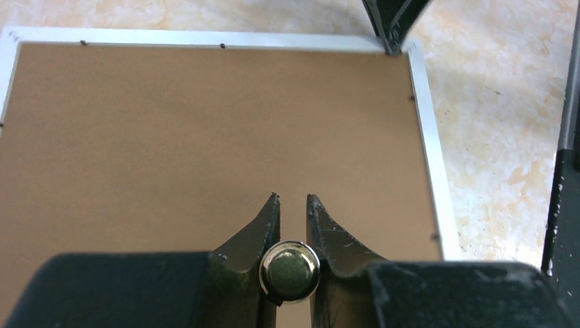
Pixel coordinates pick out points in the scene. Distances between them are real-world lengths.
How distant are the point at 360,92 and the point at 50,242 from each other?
1.136ft

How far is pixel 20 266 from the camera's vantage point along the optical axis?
0.260m

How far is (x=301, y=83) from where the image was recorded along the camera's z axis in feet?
1.114

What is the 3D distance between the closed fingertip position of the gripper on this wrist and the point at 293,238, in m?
0.150

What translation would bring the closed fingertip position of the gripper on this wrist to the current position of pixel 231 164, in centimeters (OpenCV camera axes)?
(-6.5, -1.9, 15.5)

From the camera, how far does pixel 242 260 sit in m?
0.073

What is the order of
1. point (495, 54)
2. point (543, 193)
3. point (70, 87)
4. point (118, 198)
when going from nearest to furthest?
1. point (118, 198)
2. point (70, 87)
3. point (543, 193)
4. point (495, 54)

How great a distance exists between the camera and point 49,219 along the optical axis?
0.896ft

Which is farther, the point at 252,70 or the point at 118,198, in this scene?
the point at 252,70

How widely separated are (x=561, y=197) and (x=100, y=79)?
52.8 cm

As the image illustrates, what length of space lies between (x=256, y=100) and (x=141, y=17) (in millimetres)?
171

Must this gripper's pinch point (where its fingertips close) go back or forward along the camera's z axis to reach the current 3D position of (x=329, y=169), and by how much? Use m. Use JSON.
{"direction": "forward", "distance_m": 0.165}

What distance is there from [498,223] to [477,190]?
0.130 ft

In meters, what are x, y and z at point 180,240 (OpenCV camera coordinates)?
(-0.108, 0.073, 0.279)

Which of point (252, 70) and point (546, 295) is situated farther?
point (252, 70)

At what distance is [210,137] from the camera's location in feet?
1.016

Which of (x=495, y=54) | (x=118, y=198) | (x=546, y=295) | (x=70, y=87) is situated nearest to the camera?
(x=546, y=295)

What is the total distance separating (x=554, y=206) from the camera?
1.080 ft

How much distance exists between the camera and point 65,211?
0.276m

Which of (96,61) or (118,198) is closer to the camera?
(118,198)

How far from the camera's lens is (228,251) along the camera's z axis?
81 millimetres

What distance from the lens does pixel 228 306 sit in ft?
0.148

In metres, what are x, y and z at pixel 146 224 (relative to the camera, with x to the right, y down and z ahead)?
(-0.141, 0.058, 0.280)

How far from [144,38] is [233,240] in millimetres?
333

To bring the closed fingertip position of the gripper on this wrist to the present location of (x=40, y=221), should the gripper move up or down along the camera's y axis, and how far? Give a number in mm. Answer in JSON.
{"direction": "down", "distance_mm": 34}

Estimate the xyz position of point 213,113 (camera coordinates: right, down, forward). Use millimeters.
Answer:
(-88, -55, 318)

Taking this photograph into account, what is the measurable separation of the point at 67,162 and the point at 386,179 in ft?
1.065
